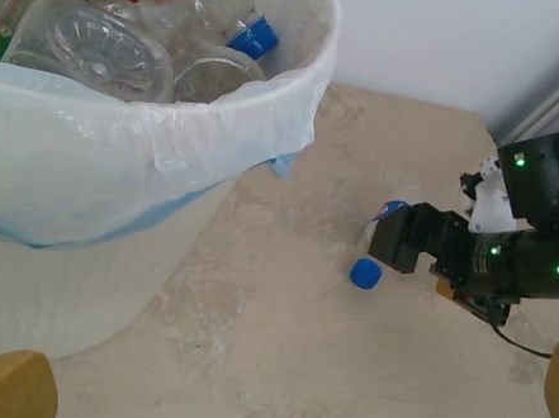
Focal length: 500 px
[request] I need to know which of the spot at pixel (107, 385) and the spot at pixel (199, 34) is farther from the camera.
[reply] spot at pixel (107, 385)
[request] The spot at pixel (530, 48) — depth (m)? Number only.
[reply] 0.794
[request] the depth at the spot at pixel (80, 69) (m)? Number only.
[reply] 0.187
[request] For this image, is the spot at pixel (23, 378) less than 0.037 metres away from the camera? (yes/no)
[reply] no
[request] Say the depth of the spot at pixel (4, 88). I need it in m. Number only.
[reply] 0.138
